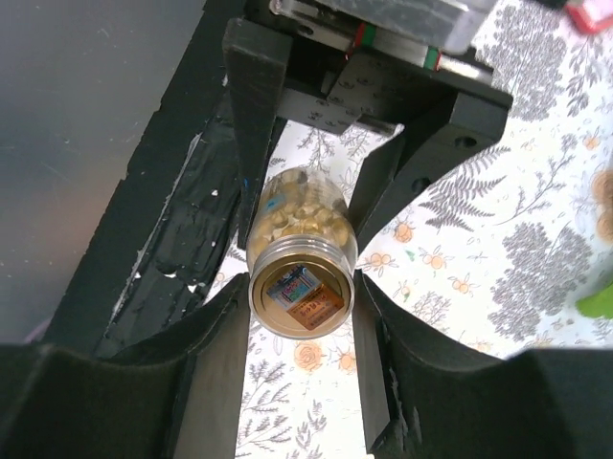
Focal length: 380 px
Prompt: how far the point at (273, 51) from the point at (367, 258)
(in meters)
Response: 0.278 meters.

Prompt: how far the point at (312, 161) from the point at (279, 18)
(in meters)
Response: 0.258 meters.

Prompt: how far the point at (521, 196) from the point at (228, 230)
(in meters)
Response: 0.301 meters.

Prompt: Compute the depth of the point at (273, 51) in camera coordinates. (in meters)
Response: 0.118 meters.

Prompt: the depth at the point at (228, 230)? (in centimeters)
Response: 38.0 centimeters.

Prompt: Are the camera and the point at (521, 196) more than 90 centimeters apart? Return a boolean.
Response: False

